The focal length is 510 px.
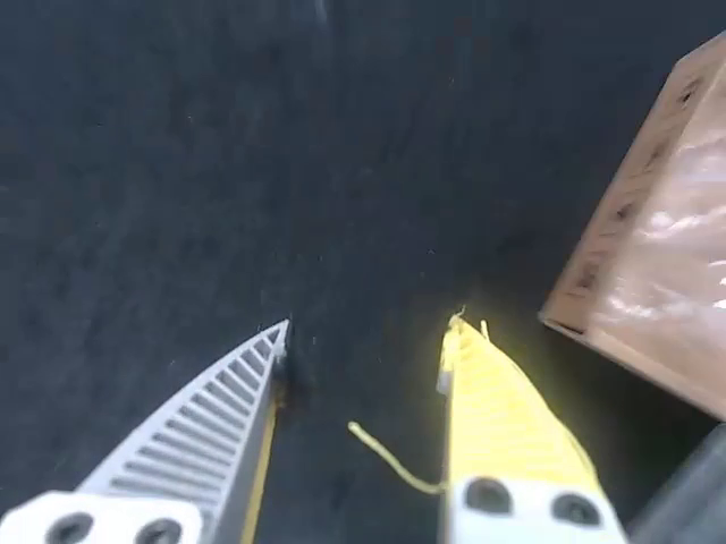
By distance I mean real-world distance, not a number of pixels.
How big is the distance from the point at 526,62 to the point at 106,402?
0.256 m

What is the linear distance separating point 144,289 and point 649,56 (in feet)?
0.862

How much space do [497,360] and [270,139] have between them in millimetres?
170

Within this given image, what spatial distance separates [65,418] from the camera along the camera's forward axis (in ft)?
0.808

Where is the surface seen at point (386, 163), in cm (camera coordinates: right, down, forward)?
(1.7, -4.8, 24.4)

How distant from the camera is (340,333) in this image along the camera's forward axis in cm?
24.5

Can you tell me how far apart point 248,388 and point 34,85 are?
22.1cm

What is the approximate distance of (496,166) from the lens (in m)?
0.244

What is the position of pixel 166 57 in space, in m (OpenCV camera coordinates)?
(-0.086, -0.098, 0.244)

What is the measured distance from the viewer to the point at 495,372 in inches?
4.23

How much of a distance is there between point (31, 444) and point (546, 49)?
30.8cm

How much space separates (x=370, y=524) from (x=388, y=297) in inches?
4.31

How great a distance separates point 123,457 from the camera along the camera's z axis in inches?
3.27

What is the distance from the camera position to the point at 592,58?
24.4 cm

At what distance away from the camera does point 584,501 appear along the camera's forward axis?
0.075 m

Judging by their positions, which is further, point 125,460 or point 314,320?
point 314,320

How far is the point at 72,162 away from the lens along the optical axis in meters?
0.245

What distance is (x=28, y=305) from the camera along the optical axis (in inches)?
9.66

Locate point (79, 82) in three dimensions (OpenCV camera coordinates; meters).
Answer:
(-0.127, -0.086, 0.244)

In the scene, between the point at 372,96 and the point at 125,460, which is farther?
the point at 372,96
